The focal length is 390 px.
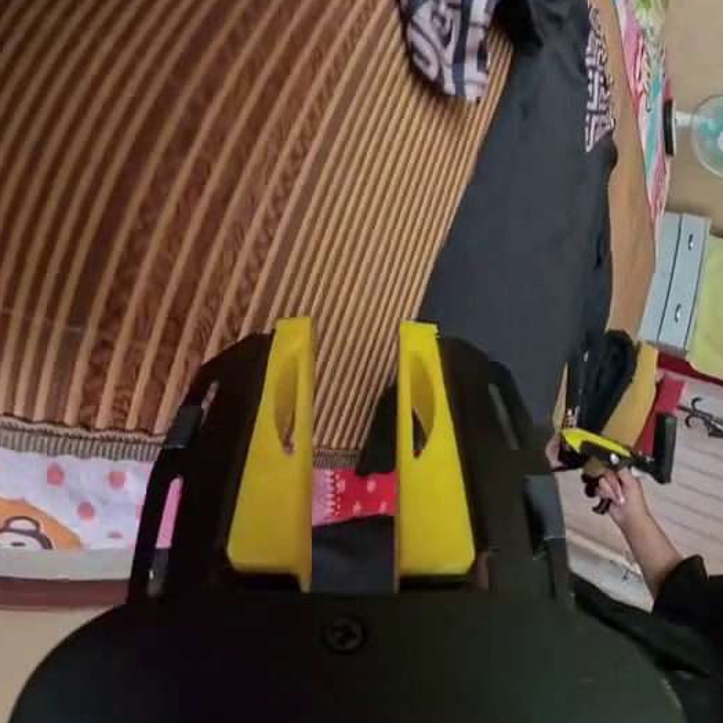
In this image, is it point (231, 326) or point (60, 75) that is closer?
point (60, 75)

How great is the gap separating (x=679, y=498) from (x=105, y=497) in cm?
314.9

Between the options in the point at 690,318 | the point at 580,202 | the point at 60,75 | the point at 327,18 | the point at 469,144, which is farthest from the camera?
the point at 690,318

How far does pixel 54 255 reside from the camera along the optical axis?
0.418 ft

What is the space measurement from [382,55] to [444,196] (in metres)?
0.117

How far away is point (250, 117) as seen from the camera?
0.548ft

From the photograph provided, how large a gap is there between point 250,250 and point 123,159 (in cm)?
7.9

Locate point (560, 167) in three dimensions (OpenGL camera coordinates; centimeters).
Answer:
(24.2, 23.0, -39.4)

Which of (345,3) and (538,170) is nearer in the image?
(345,3)

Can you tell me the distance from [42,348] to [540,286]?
0.478 m

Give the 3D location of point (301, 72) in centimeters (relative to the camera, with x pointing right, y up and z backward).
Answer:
(-3.4, 15.7, -17.5)

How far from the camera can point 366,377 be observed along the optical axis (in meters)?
0.280

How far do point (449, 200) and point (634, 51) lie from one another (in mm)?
1050

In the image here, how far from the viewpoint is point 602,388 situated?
82.2cm

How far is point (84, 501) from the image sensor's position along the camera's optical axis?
16.3 centimetres

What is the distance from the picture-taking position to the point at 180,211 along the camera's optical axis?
0.161 meters

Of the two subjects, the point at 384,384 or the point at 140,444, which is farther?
the point at 384,384

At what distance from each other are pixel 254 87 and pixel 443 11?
161 mm

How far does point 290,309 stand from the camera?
0.221 m

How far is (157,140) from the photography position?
0.464ft

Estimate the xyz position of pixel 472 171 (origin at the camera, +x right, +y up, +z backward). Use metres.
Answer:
(0.094, 0.158, -0.294)

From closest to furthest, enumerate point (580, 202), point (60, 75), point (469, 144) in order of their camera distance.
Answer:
point (60, 75), point (469, 144), point (580, 202)

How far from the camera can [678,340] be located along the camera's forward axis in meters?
1.940
